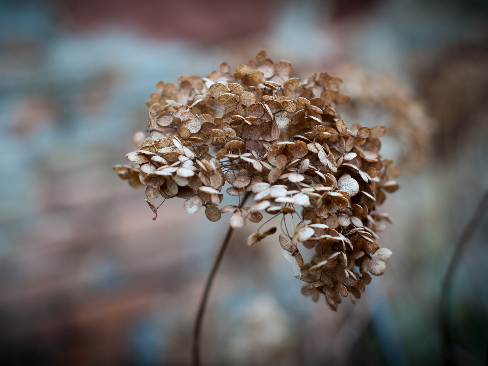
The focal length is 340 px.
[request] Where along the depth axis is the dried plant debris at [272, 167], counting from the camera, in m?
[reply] 0.177 m
